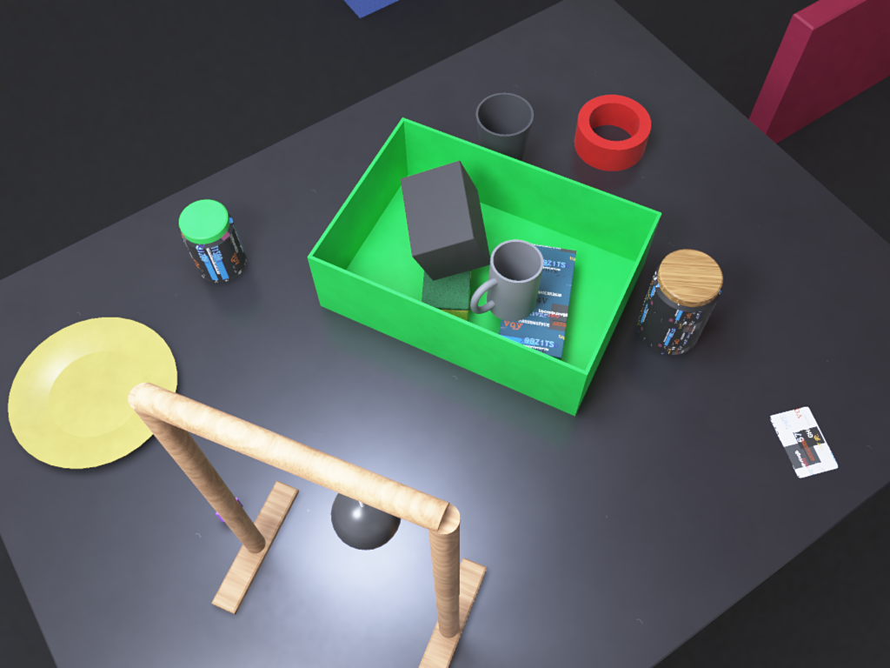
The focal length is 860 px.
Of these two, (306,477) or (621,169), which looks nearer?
(306,477)

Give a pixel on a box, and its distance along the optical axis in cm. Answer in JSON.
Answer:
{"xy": [445, 221], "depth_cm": 108.7}

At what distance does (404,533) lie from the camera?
1.04m

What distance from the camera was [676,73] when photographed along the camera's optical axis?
1.40 meters

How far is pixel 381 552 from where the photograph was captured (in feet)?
3.38

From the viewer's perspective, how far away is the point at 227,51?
2435 millimetres

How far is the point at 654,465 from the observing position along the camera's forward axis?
3.536 feet

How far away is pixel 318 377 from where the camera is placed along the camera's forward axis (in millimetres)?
1144

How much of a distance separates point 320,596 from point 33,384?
0.48 metres

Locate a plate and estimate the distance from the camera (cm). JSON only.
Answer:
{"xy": [88, 391], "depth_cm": 113.3}

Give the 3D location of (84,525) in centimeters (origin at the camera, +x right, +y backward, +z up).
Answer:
(-44.0, -105.1, -23.4)

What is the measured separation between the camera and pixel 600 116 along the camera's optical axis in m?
1.33

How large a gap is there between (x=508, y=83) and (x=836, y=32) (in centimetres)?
99.2

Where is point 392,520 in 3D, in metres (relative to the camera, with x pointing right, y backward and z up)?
(-0.041, -0.677, -0.147)

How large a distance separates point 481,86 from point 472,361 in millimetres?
515

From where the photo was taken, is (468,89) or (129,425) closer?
(129,425)

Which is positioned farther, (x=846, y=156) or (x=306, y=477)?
(x=846, y=156)

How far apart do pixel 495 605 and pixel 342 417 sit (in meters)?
0.31

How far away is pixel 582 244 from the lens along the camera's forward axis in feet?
4.06
